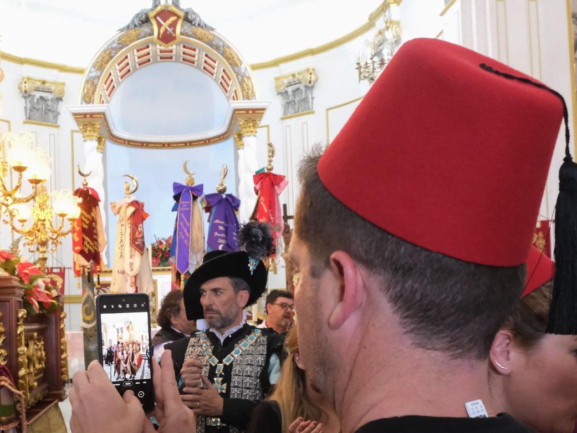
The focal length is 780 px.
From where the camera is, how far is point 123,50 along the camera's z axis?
15.7 m

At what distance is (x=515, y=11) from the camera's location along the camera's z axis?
37.4 ft

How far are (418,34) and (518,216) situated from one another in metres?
13.2

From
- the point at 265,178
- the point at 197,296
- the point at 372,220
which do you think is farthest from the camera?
the point at 265,178

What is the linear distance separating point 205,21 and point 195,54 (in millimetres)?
1961

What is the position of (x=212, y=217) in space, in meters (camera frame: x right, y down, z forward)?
(-1.25, 0.02, 12.58)

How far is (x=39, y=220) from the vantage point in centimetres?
834

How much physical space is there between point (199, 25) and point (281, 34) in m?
2.97

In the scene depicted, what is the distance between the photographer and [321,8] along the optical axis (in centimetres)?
1769

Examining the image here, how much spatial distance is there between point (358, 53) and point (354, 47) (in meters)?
0.35

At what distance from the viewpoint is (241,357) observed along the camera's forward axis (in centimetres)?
387

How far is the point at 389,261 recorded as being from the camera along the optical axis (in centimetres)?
104

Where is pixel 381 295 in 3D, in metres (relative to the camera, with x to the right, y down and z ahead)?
(0.12, 0.10, 1.04)

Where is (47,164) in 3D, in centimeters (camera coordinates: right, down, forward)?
(-226, -49, 714)

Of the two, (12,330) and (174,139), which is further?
(174,139)

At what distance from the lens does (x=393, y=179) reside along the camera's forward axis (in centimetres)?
105

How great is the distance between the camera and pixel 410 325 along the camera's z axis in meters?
1.03

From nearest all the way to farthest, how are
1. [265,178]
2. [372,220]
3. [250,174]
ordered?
[372,220] → [265,178] → [250,174]

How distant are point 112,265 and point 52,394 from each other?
887cm

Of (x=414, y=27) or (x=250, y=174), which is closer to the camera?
(x=414, y=27)

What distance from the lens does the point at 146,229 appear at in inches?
746

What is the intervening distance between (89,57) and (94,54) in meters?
1.99
